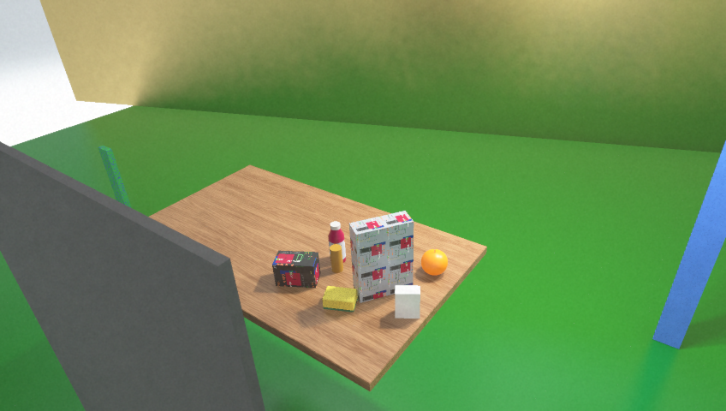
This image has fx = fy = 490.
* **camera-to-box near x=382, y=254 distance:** 1.30 m
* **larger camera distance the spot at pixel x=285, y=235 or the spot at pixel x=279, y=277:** the spot at pixel x=285, y=235
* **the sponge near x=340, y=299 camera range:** 1.32 m
